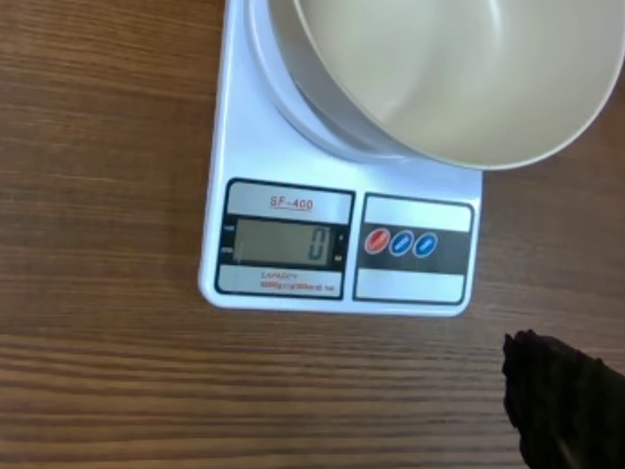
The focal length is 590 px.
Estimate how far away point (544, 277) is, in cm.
35.6
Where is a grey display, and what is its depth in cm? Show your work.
Location: (278, 242)
Edges: (236, 239), (332, 247)
Size in pixels = √((332 − 236)² + (247 − 239)²) = 96 px
Actual size ≈ 4.9 cm
Distance = focal length × actual size / size in pixels = 590 × 4.9 / 96 = 30.1 cm
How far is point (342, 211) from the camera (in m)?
0.297
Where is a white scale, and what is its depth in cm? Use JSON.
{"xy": [340, 220], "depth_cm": 29.6}
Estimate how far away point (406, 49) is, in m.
0.298
